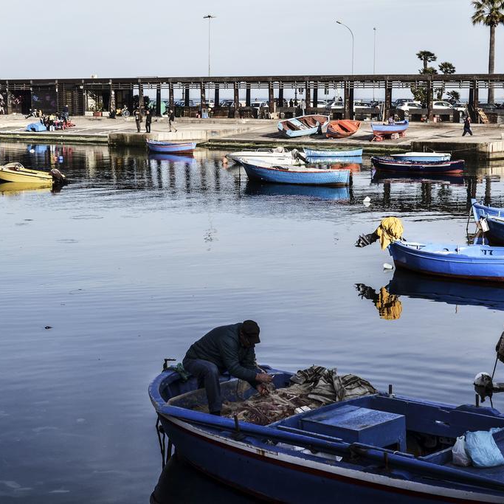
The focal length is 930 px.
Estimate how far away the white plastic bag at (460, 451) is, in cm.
1099.2
